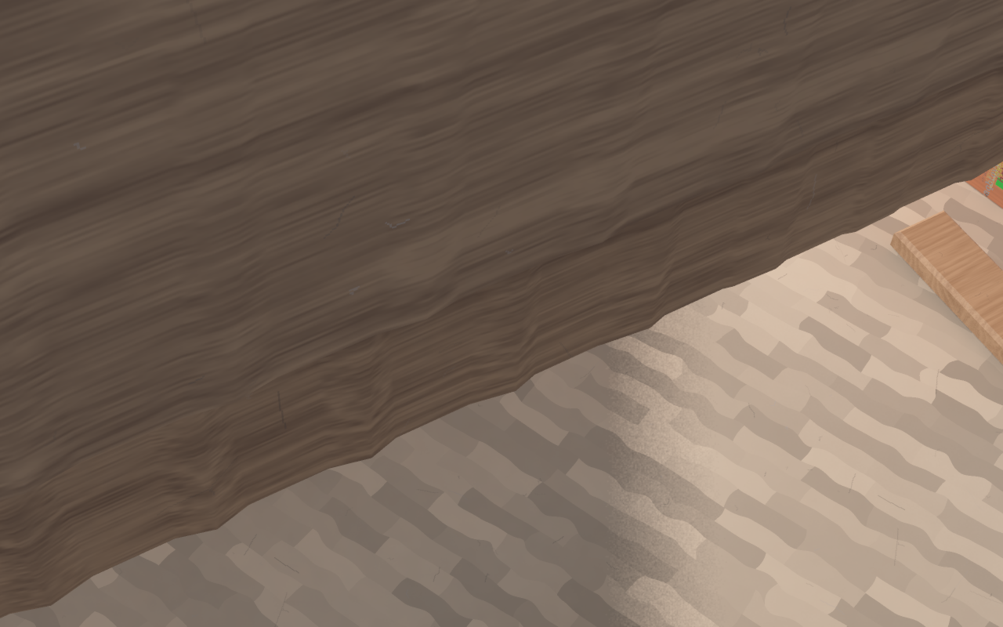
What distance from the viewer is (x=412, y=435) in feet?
2.33

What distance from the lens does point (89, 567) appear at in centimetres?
51.1

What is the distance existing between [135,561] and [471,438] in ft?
0.48

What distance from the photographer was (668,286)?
57.4cm

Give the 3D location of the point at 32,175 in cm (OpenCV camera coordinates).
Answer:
(-9.3, -2.7, 33.6)

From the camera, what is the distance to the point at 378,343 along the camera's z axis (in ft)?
1.65

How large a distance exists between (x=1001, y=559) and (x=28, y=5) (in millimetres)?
501

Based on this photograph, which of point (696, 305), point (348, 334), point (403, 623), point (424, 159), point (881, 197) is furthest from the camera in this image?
point (696, 305)

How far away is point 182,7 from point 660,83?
0.467 ft

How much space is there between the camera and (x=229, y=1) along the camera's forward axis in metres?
0.33

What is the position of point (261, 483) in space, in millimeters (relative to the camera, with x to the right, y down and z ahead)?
(-75, 53, 528)

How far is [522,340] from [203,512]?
0.376ft

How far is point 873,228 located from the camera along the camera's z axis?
79.3cm

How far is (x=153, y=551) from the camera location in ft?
2.20

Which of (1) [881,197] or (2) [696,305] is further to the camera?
(2) [696,305]

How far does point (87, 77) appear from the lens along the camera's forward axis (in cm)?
32.5

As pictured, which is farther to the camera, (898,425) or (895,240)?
(895,240)

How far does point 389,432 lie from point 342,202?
6.54 inches

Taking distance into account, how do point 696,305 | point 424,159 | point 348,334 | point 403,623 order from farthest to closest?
point 696,305 → point 403,623 → point 348,334 → point 424,159

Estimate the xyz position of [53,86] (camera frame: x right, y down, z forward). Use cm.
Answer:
(-8.6, -4.3, 32.2)

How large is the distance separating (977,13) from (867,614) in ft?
0.91

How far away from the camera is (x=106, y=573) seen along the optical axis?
0.66 metres
